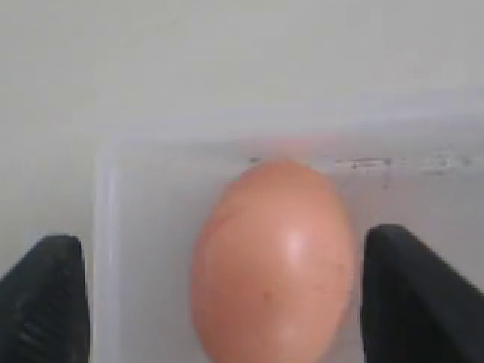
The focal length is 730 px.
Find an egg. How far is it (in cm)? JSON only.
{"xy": [274, 274], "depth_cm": 17.3}
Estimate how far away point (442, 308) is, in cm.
8.9
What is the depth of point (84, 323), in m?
0.116
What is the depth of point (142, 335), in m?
0.252
